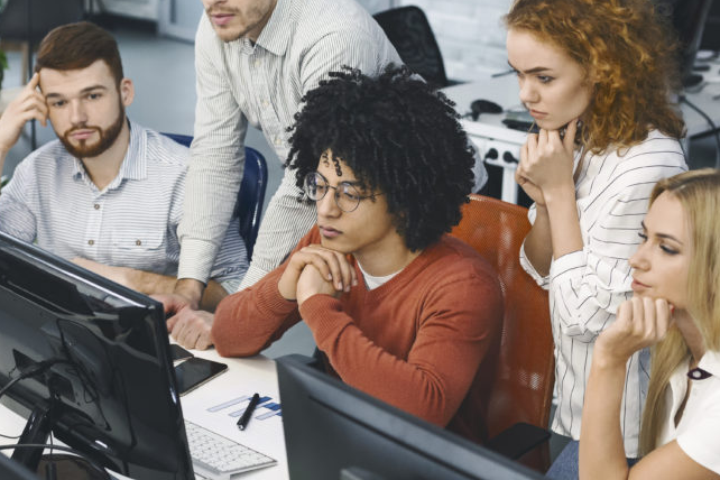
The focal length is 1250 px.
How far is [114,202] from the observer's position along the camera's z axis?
2698 mm

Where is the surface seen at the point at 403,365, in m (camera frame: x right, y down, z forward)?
(0.07, 0.20, 1.95)

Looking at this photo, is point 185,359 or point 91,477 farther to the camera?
point 185,359

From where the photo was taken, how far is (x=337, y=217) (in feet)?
6.62

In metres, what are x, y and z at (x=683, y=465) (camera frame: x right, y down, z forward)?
(0.42, 0.30, 1.64)

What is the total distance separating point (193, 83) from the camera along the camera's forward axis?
6862 millimetres

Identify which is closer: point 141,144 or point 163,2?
point 141,144

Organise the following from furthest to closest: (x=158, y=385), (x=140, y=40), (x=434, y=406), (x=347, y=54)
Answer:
1. (x=140, y=40)
2. (x=347, y=54)
3. (x=434, y=406)
4. (x=158, y=385)

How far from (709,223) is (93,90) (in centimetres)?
140

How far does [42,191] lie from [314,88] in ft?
2.55

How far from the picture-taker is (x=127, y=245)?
2.72 meters

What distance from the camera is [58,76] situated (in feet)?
8.46

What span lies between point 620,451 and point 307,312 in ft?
1.88

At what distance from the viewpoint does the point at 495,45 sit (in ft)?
21.5

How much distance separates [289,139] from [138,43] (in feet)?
19.8

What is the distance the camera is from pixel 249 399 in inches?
83.9

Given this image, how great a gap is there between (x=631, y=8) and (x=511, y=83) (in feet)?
7.89

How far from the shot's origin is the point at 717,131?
13.4ft

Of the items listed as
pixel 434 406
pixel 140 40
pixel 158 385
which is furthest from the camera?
pixel 140 40

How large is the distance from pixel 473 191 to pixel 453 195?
39cm

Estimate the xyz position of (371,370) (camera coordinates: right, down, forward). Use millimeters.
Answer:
(18, 205, 1958)

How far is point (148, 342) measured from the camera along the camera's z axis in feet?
5.08

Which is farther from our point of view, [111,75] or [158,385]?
[111,75]
